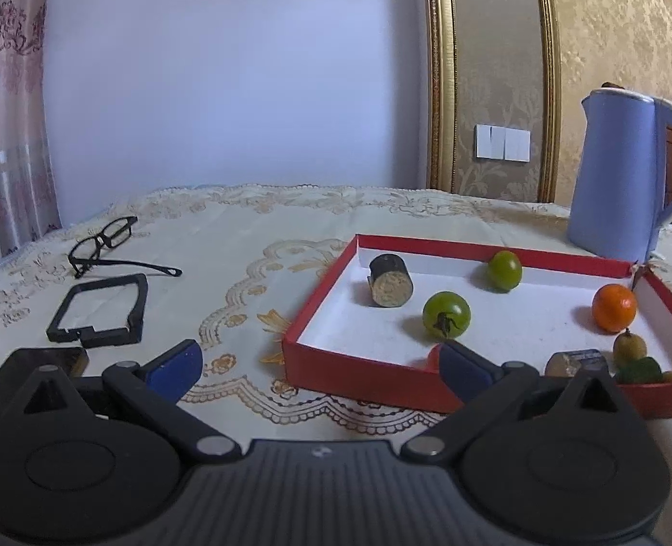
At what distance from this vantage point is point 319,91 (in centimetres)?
88.0

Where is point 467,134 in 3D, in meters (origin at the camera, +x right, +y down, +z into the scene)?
(0.346, -0.359, 0.846)

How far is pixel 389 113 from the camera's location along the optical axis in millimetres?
911

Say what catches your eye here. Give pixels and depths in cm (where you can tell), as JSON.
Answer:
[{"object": "blue kettle", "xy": [630, 177]}, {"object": "dark cut cylinder", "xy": [389, 281], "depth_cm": 27.8}, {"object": "small brown fruit", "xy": [629, 344]}, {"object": "red-walled tray", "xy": [317, 345]}]

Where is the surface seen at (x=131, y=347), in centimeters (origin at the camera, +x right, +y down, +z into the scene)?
(-15.2, 5.8, 23.4)

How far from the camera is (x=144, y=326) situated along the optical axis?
0.260 meters

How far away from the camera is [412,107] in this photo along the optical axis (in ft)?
2.967

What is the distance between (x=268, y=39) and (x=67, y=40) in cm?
71.1

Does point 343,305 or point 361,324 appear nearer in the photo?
point 361,324

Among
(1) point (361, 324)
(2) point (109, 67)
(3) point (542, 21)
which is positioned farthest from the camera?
(2) point (109, 67)

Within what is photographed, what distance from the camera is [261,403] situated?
19.2 centimetres

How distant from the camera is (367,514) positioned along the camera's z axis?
45mm

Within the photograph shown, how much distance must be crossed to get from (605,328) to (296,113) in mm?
885

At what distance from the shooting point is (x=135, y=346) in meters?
0.236

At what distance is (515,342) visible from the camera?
0.240 metres

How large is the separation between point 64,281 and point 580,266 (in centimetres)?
55.3

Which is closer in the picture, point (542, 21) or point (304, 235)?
point (304, 235)

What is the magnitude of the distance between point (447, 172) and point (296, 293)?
2.331 ft
